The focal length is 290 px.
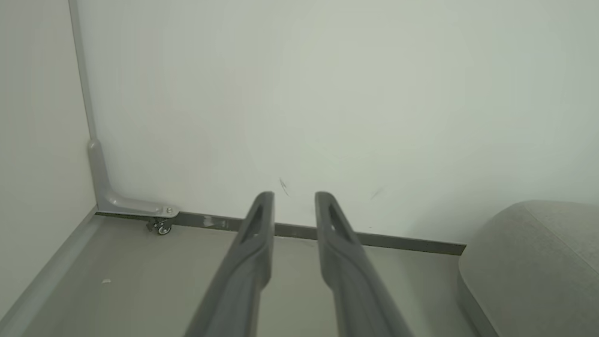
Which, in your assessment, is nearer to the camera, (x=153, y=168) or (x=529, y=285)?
(x=529, y=285)

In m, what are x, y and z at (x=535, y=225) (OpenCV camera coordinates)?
(0.479, 0.116, 0.567)

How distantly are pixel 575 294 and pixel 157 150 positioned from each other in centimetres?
92.9

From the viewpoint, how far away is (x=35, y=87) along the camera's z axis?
1.745ft

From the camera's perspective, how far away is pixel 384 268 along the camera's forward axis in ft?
2.805

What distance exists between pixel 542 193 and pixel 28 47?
128.4cm

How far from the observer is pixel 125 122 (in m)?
0.735

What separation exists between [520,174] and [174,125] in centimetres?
95.9

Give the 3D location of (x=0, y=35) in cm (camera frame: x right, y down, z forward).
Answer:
(-47.6, -21.3, 44.5)

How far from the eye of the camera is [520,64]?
0.671 m

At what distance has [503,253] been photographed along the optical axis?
600mm

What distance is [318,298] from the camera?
726mm

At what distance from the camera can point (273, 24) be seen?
64.2cm

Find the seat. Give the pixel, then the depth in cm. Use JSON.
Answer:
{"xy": [564, 275], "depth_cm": 47.6}

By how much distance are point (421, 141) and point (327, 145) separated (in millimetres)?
248

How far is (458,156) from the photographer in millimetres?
786

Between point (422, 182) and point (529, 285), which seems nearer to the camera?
point (529, 285)
